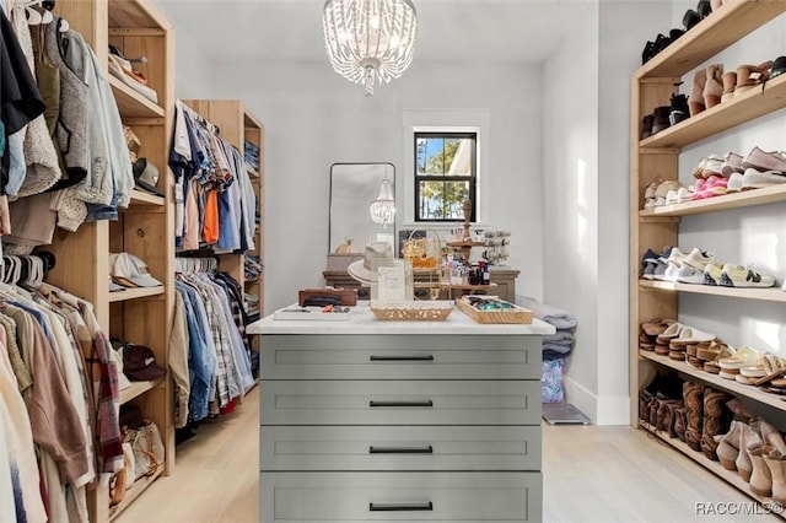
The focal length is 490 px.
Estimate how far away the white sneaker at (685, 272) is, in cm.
258.2
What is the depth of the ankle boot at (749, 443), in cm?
216.8
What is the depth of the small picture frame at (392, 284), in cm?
189.7
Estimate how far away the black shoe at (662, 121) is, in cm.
284.4
